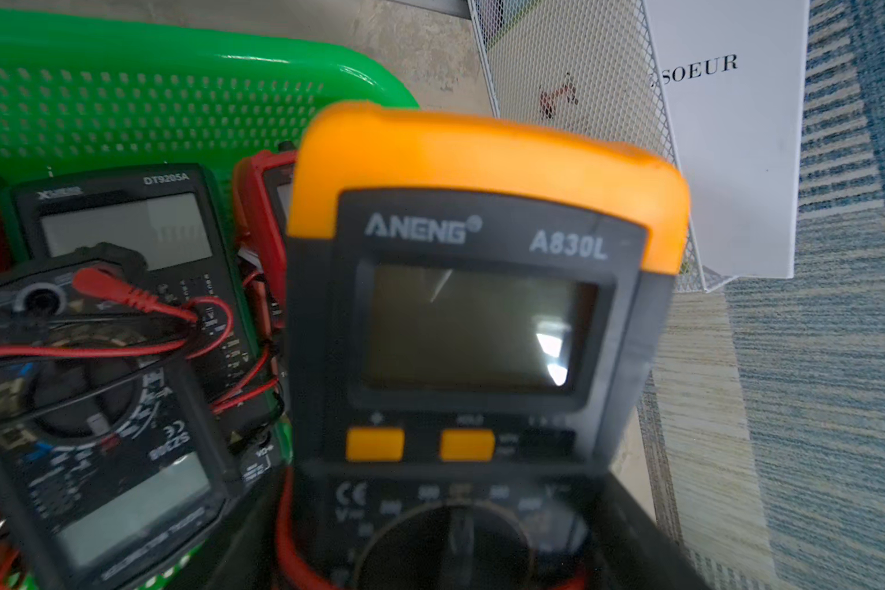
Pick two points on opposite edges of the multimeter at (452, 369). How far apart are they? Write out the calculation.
Real size ≈ 6.2 cm
Endpoints: (287, 349), (639, 392)
Apparent size = sqrt((639 - 287)^2 + (392 - 349)^2) = 355 px
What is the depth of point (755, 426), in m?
0.46
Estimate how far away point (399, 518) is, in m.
0.07
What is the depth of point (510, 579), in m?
0.07
